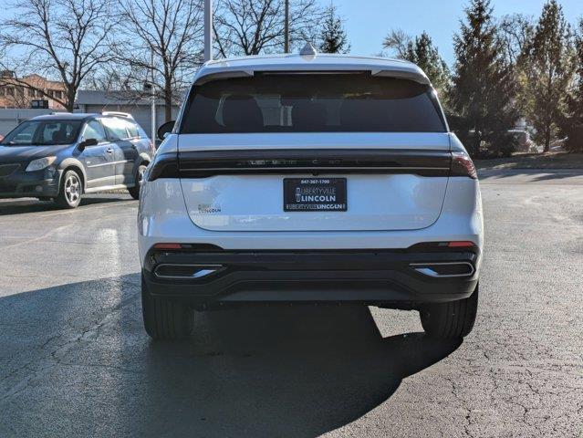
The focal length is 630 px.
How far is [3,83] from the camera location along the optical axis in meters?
28.5

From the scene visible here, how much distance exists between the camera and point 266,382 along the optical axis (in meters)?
3.79

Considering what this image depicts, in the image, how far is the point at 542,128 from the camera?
3369cm

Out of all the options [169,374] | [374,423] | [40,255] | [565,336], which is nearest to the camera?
[374,423]

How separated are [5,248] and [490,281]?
595 cm

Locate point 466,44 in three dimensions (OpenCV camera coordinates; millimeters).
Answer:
(8979, -8956, 32469)

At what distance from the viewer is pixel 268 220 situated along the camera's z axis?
355 centimetres

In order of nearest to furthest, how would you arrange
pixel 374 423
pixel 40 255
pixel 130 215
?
pixel 374 423 < pixel 40 255 < pixel 130 215

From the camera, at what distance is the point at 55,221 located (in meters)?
10.6

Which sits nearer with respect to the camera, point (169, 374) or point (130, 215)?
point (169, 374)

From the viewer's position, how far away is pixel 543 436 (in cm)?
309

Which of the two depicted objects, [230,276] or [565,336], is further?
[565,336]

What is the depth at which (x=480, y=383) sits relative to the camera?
3.75m

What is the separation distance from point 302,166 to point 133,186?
10.8 meters

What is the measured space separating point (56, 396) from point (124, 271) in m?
3.34

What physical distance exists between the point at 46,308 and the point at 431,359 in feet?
10.6

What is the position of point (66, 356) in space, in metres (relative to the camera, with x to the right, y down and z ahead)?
(-1.51, 0.92, 4.24)

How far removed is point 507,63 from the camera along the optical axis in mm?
32562

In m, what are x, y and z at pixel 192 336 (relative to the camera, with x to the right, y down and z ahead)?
(-0.73, 0.87, 4.68)

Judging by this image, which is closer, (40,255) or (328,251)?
(328,251)

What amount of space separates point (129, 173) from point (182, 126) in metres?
10.1

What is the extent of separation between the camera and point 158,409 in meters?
3.41

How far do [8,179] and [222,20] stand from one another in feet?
52.4
